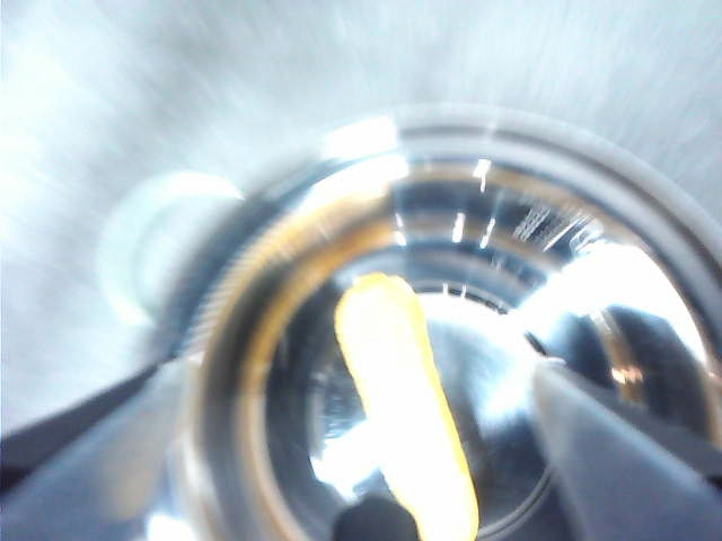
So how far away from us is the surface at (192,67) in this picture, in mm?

About 384 millimetres.

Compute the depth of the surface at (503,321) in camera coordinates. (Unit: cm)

About 28.8 centimetres.

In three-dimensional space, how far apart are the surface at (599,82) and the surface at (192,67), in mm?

About 291 millimetres.

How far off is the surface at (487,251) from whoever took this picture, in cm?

About 27.3 centimetres.

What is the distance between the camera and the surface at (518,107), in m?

About 0.345 metres.

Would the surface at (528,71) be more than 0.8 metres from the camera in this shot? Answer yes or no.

No.

